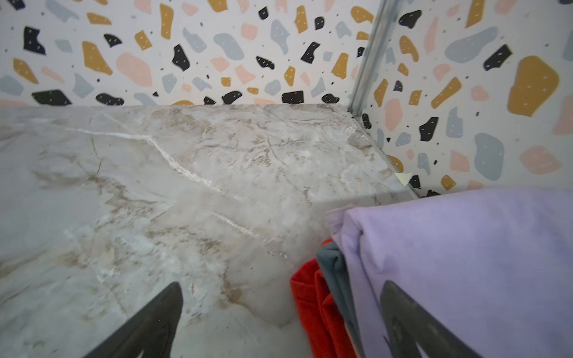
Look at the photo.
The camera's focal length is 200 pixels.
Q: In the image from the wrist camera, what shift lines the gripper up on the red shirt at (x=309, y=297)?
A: Right: 2.8 centimetres; down: 9.1 centimetres.
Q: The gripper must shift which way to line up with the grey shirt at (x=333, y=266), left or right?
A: Right.
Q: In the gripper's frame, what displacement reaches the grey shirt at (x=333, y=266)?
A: Right: 4.6 centimetres; down: 5.5 centimetres; forward: 6.1 centimetres.
